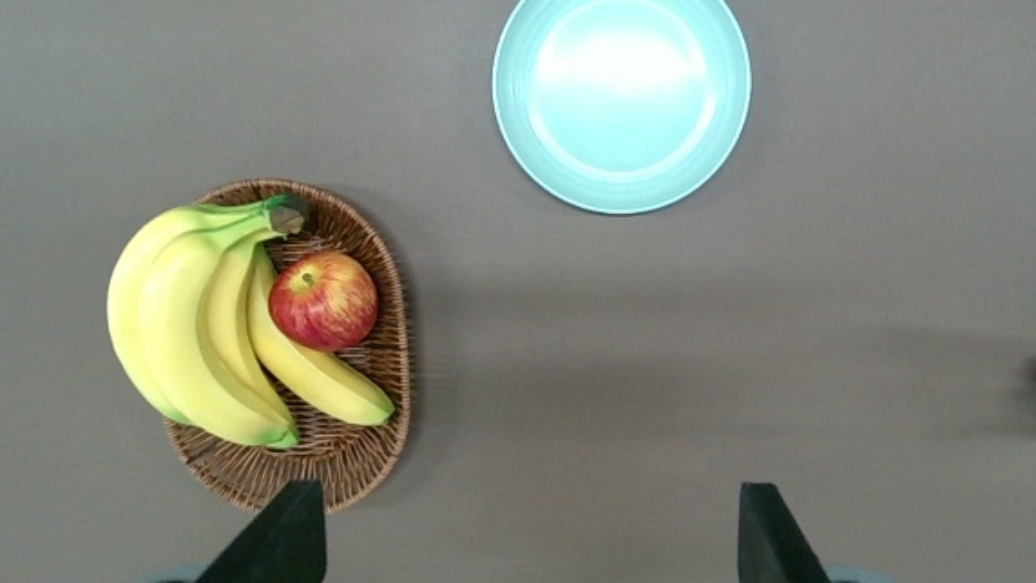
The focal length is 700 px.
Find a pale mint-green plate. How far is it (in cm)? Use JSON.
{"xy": [622, 57], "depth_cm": 54.9}
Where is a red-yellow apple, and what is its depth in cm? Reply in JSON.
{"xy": [325, 297], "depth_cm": 50.8}
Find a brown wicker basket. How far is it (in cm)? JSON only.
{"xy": [348, 458], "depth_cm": 58.3}
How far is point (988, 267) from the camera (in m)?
0.57
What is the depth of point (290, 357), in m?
0.54
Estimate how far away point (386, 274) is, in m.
0.55
